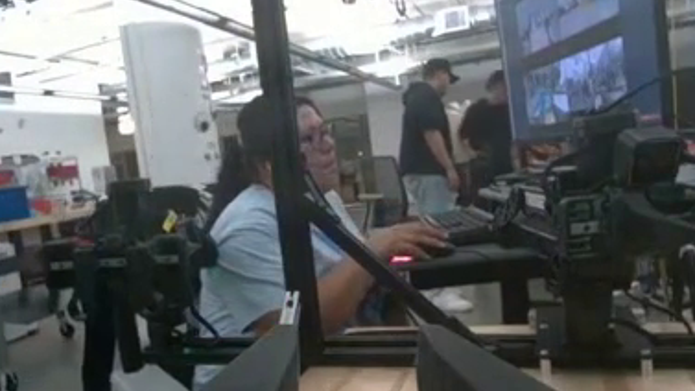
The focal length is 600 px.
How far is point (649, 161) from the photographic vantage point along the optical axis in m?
0.576

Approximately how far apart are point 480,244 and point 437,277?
0.155 m

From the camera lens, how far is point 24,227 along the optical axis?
3189 mm

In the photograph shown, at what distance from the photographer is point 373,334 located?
2.874ft

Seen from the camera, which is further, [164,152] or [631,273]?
[164,152]

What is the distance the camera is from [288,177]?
0.788 meters

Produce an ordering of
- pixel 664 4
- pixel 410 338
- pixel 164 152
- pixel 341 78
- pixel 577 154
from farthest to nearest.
pixel 341 78 > pixel 164 152 > pixel 664 4 > pixel 410 338 > pixel 577 154

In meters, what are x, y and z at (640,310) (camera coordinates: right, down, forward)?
(0.376, 0.149, 0.791)

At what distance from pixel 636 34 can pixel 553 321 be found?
0.560 m

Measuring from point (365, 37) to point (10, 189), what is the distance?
133.67 inches

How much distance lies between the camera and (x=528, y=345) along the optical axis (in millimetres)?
747

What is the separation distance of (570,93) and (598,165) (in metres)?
0.719

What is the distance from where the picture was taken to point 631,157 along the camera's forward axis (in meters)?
0.582

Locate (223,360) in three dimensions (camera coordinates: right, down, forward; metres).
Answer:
(-0.181, 0.241, 0.851)

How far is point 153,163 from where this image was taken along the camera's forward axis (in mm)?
4062

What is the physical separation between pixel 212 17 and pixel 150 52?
1.240 m

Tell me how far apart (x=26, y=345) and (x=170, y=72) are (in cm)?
228.8

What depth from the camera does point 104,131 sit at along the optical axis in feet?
17.484

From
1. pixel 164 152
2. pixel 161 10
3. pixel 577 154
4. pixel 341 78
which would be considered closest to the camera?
pixel 577 154

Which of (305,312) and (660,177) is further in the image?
(305,312)

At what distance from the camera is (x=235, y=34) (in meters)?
5.237

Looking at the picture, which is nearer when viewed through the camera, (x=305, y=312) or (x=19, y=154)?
(x=305, y=312)

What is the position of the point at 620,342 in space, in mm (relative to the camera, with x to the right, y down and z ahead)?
(314, 170, 707)
